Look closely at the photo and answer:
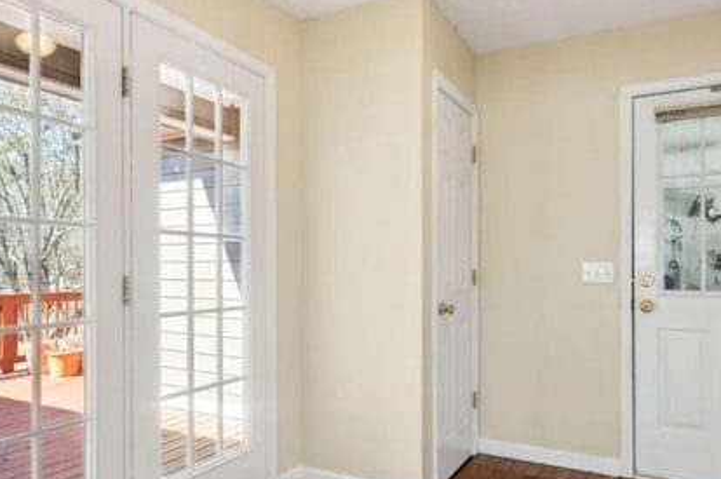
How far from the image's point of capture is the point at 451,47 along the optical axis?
304 centimetres

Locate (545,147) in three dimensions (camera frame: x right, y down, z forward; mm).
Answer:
(1068, -523, 3208)

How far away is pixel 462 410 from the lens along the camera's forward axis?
10.1 ft

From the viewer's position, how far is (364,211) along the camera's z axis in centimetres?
274

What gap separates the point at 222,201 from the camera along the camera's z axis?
2.47 metres

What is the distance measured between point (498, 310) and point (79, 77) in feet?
8.07

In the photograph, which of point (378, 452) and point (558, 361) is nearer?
point (378, 452)

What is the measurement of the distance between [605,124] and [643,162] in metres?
0.30

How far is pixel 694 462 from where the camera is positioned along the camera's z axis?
2747mm

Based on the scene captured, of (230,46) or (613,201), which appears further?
(613,201)

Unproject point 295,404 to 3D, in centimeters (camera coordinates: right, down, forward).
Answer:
(-34, 87, 283)

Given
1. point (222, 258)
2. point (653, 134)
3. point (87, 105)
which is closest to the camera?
point (87, 105)

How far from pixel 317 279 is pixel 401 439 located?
2.99ft

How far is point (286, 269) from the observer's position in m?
2.81

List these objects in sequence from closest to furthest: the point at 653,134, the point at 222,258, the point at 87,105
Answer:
the point at 87,105 < the point at 222,258 < the point at 653,134

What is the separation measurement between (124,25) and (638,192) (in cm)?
255

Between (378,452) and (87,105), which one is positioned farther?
(378,452)

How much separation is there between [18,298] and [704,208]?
3037 mm

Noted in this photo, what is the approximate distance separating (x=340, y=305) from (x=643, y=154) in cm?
179

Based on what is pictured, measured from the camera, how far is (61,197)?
182 cm

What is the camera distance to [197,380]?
2.28 m

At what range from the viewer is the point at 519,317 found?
10.6 ft

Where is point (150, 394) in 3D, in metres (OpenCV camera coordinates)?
(-0.80, 0.59, 2.04)
